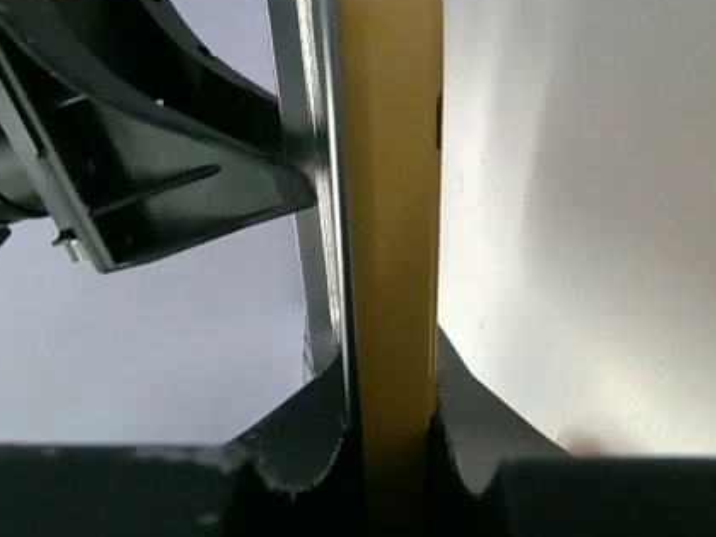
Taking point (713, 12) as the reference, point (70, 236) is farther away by 5.8 cm.
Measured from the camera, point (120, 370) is 77.3 cm away.
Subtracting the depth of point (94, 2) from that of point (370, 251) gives -19.2 cm.
